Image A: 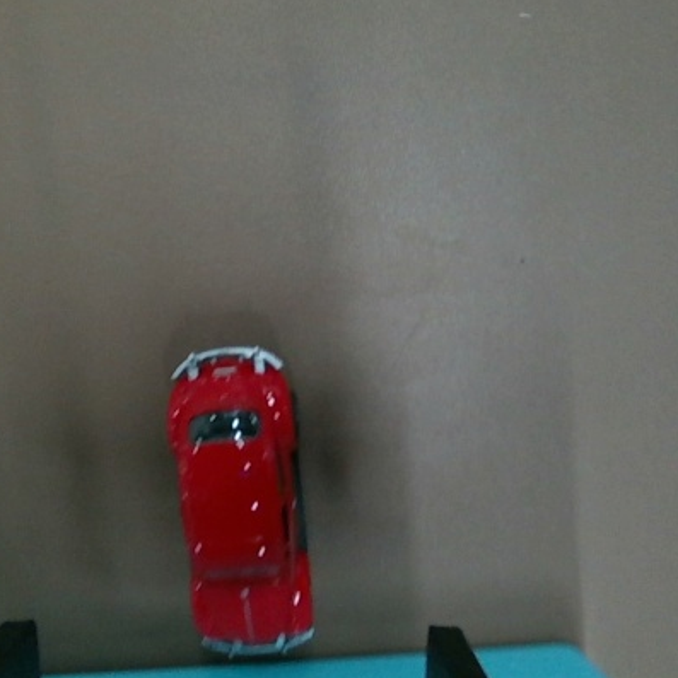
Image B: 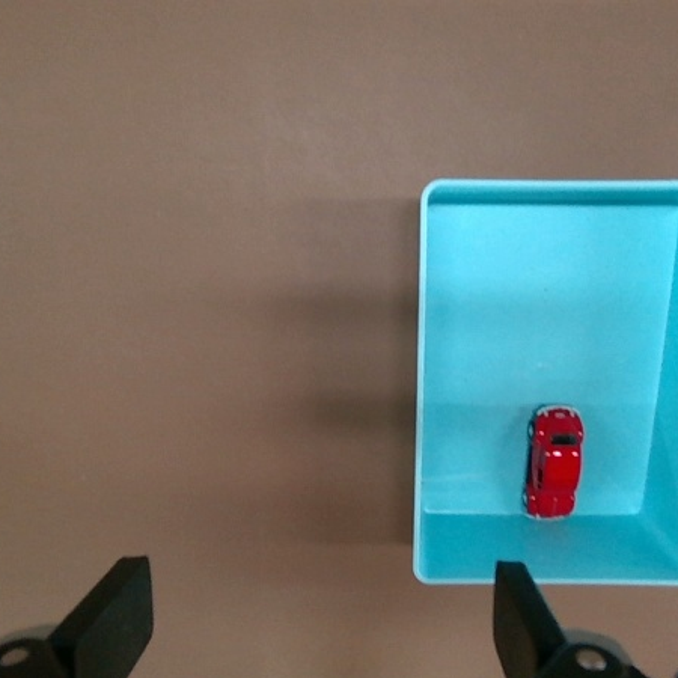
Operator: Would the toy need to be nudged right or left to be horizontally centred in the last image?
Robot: left
